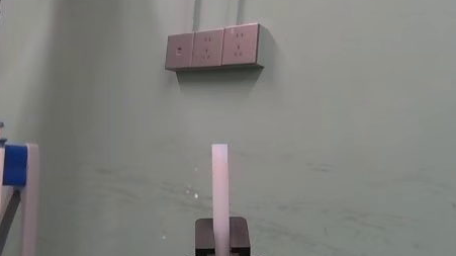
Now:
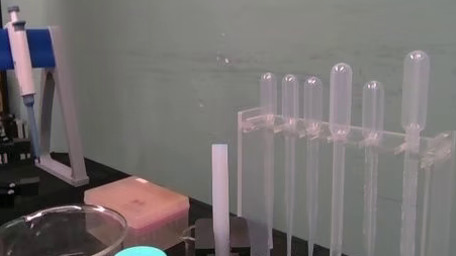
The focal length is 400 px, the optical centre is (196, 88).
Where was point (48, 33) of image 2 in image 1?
[25, 151]
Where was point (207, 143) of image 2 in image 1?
out of view
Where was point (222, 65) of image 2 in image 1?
[191, 199]
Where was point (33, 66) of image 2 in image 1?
[3, 184]
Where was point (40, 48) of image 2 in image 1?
[15, 165]
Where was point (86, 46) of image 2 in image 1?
[56, 154]
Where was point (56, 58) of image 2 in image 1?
[28, 176]
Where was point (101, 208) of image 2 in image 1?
out of view
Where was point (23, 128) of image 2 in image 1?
out of view
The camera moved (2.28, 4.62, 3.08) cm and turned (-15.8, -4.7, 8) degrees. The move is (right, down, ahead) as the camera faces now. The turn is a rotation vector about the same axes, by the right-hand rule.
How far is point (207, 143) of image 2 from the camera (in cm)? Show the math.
In image 1: out of view, so can't triangulate
Depth by eye ≈ 96.9 cm
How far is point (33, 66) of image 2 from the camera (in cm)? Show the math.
In image 1: (3, 184)
Lens distortion: small
With the camera's turn undone = (3, 184) rotated by (15.8, 4.7, -8) degrees = (54, 93)
Shift in y = 93 − 66 = 27 px
Pixels from centre = 93 − 88 = 5 px
Depth = (focal length × move down − pixels from centre × move ahead) ÷ shift = (400 × 4.62 − 5 × 3.08) ÷ 27 = (1848 − 15.4) ÷ 27 = 1832.6 ÷ 27 = 67.9 cm
